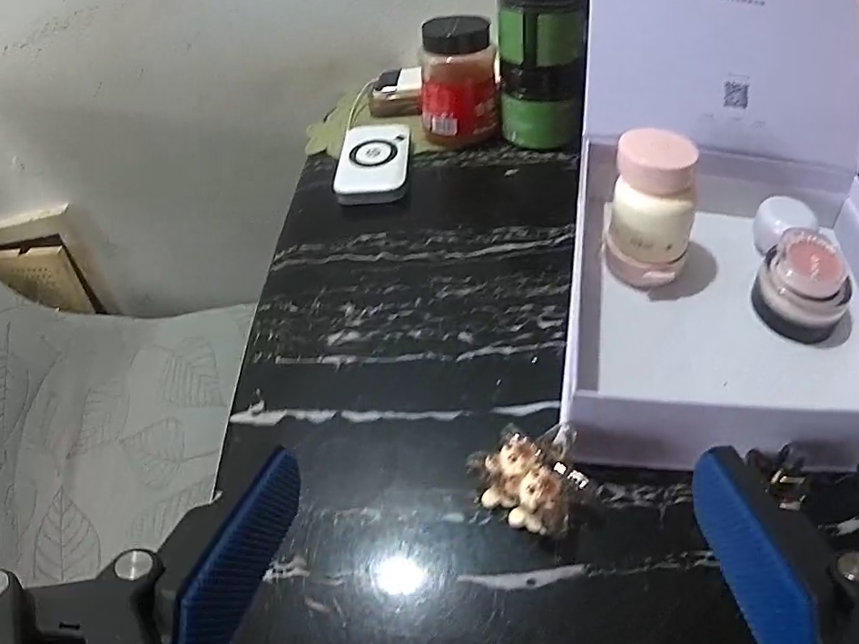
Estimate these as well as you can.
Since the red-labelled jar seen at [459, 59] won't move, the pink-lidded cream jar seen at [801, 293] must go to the left in the image to meet it.
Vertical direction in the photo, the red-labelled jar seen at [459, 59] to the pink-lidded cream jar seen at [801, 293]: down.
